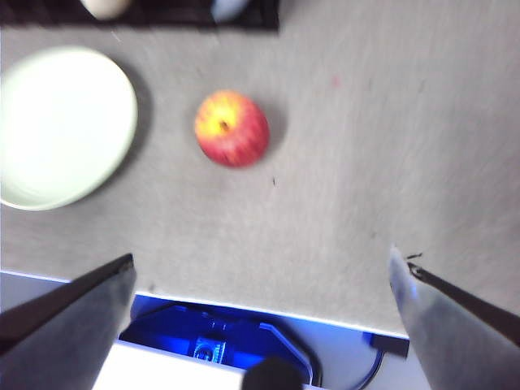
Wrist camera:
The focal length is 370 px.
Prompt: What distance separates the red apple from the camera?
Response: 33.9 cm

Prompt: State whether the red apple appears left or right of the gripper.
Response: Left

Prompt: Is the green plate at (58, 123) left or right of the gripper, and by how much?
Response: Left: 24.7 cm

